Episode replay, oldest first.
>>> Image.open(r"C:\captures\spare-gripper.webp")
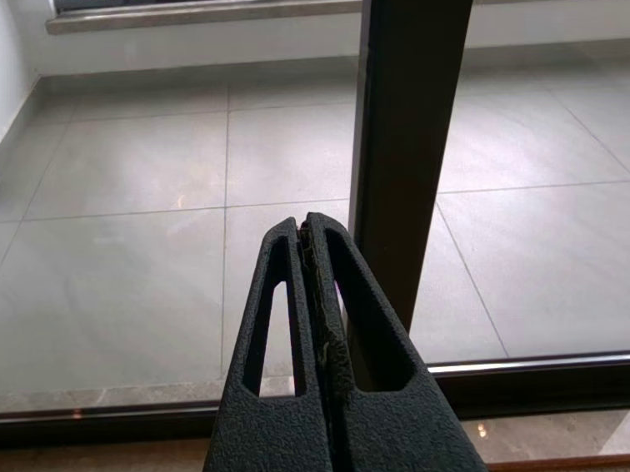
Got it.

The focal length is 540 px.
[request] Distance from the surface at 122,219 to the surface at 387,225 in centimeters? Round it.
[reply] 103 cm
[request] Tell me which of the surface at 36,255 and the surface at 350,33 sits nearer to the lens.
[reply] the surface at 36,255
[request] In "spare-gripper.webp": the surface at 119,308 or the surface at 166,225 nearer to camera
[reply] the surface at 119,308
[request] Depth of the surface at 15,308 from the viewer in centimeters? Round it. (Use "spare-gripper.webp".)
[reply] 127 cm
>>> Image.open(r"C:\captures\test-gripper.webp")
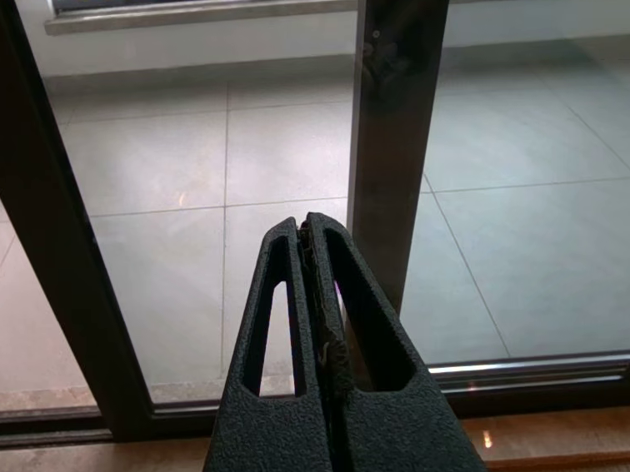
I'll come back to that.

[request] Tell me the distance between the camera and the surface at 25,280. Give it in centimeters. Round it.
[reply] 129 cm
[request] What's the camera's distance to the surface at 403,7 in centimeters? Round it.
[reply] 52 cm
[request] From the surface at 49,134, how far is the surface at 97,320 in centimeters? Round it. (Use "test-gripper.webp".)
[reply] 31 cm
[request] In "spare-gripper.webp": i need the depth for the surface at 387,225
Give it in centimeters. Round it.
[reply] 69 cm
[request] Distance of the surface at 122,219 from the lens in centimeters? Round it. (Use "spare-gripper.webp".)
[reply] 149 cm
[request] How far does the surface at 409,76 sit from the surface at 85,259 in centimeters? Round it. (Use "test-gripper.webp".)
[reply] 45 cm
